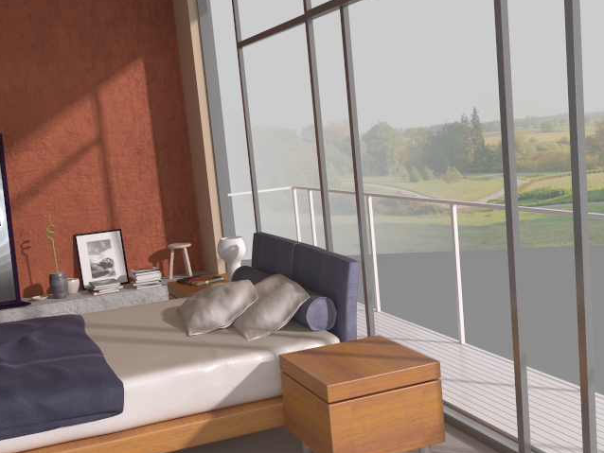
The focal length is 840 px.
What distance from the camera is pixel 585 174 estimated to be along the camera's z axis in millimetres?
3329

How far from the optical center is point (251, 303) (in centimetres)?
481

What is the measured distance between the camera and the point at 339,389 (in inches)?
142

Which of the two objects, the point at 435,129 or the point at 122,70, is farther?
the point at 435,129

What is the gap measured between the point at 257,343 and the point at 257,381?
0.24m

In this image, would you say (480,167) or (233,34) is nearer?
(480,167)

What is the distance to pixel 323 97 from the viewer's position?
82.9 ft

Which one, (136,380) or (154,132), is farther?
(154,132)

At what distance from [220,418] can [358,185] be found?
187cm

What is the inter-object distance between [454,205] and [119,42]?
428 cm

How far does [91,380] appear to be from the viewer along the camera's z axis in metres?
3.97

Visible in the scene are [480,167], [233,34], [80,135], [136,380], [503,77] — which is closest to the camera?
[503,77]

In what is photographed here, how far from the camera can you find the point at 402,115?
24599 mm

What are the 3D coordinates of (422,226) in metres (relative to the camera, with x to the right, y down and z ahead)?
(3.59, 0.00, 24.87)

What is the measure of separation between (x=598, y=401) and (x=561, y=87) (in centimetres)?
2005

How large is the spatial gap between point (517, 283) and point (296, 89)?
22.2 metres

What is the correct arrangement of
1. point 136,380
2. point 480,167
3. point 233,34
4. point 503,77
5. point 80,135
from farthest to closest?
point 233,34 → point 480,167 → point 80,135 → point 136,380 → point 503,77

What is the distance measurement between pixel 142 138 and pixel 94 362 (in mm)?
4607

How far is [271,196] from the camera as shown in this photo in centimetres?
2626

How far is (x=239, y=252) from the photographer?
6.18m

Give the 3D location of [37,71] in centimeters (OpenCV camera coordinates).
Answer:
(-252, -148, 819)

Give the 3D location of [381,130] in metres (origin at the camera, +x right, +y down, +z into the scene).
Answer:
(2.34, -2.84, 24.85)

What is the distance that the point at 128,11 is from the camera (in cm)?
845
